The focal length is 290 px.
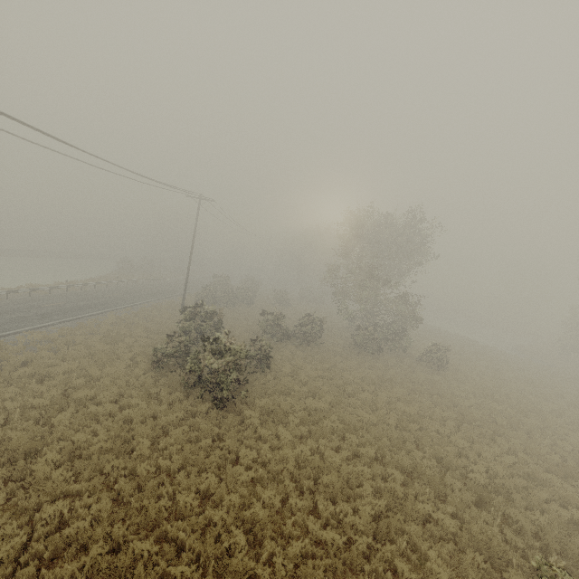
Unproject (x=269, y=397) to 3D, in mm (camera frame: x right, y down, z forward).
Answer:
(-1093, 5806, 15547)

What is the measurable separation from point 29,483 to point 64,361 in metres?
9.81

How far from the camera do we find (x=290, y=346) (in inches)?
926

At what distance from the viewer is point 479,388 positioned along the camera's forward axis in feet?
71.4

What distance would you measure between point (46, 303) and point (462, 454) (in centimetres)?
3146

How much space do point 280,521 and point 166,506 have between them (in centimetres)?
328

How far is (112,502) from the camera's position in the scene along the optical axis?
8141mm

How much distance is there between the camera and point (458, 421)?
15.8m

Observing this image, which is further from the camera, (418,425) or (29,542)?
(418,425)

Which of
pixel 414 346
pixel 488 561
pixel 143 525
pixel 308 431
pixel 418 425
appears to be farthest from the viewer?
pixel 414 346

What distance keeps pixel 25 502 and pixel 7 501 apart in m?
0.80

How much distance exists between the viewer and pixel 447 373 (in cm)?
2331

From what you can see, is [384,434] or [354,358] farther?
[354,358]

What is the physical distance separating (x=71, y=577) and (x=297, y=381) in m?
12.5

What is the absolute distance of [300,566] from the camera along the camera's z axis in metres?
6.97

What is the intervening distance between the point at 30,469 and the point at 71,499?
195 cm

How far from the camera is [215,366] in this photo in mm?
12875

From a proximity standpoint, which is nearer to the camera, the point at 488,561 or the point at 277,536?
the point at 277,536

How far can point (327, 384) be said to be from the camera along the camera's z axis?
1780 centimetres

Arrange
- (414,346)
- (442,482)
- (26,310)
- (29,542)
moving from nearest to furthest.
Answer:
(29,542), (442,482), (26,310), (414,346)

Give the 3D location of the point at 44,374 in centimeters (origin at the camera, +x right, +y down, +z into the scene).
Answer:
(-1138, 393, 1346)

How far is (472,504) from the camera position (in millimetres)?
10172
